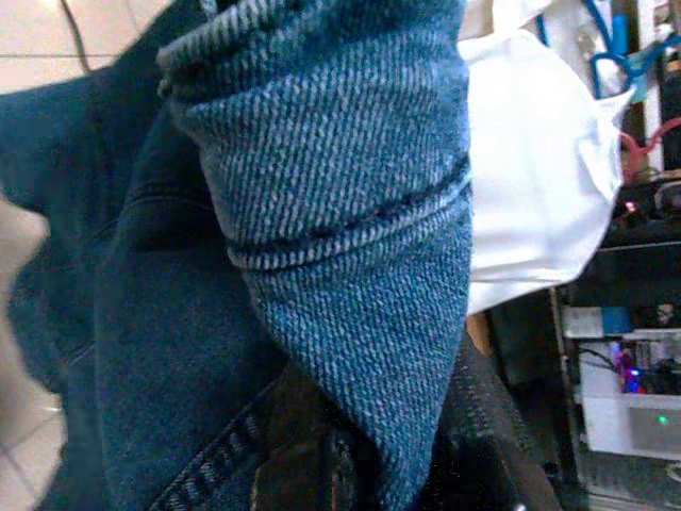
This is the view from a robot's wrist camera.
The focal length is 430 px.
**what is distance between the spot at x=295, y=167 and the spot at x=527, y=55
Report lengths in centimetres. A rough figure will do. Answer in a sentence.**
A straight line from the spot at x=295, y=167 to the spot at x=527, y=55 would be 52 centimetres long.

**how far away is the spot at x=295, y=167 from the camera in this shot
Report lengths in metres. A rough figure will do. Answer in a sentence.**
The estimated depth of the spot at x=295, y=167 from the camera is 0.06 metres.

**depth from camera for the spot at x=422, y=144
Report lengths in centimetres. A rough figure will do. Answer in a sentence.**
Relative to the camera, the spot at x=422, y=144 sits at a depth of 6 centimetres.

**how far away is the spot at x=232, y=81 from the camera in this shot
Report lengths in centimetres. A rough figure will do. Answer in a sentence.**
Looking through the camera, the spot at x=232, y=81 is about 6 centimetres away.

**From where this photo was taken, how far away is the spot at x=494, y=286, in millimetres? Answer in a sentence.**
Along the camera's viewing axis, the spot at x=494, y=286 is 668 millimetres out.

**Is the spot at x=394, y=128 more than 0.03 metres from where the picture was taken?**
yep

